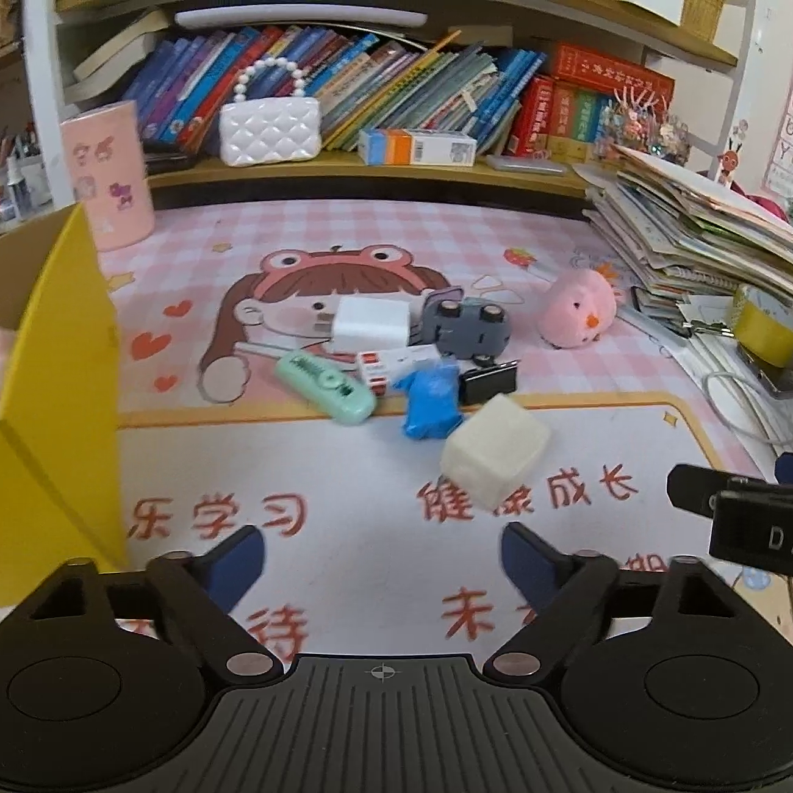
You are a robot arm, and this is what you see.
Q1. Which direction, right or left as seen by the camera, moves the pink cup near <104, 152> horizontally farther from the white charger near <365, 323>?
A1. left

Q2. If y grows downward from the top of the photo, does the white charger near <365, 323> have a smaller y than the pink cup near <104, 152>?
A2. no

